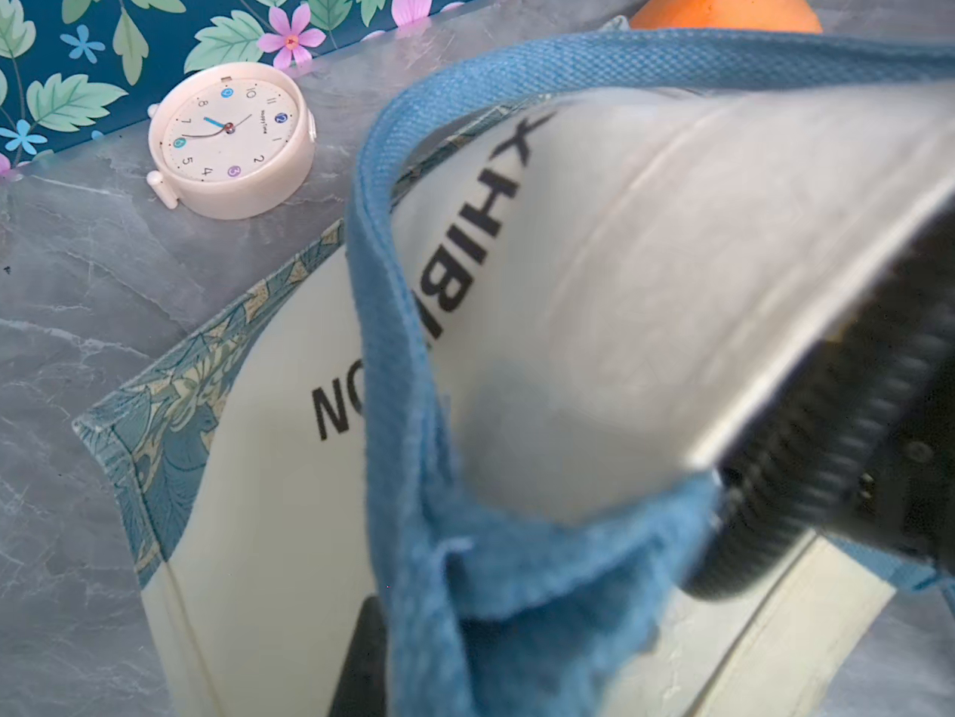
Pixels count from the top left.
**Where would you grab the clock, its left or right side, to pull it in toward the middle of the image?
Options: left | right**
right

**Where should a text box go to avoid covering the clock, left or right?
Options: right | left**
right

